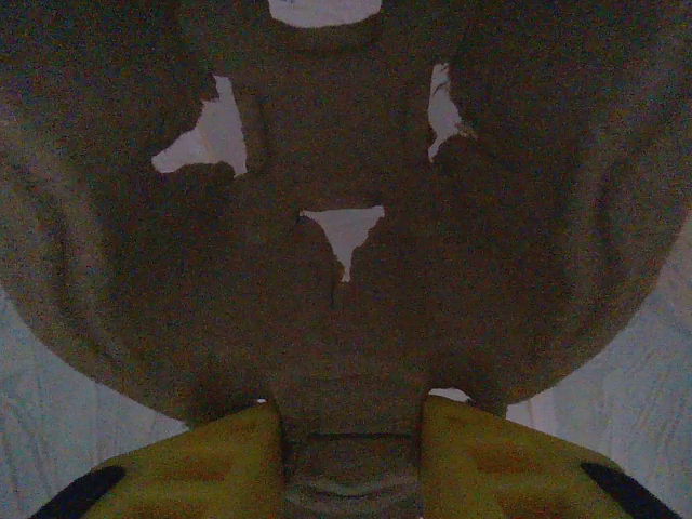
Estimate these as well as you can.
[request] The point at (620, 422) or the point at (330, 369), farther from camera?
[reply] The point at (620, 422).
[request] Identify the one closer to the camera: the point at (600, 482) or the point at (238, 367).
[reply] The point at (600, 482).
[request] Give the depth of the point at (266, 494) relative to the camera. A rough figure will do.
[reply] 7 cm.
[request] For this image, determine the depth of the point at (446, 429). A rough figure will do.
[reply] 7 cm.
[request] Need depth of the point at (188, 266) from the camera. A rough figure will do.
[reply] 9 cm.
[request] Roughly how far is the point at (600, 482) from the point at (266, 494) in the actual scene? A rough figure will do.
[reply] 5 cm.
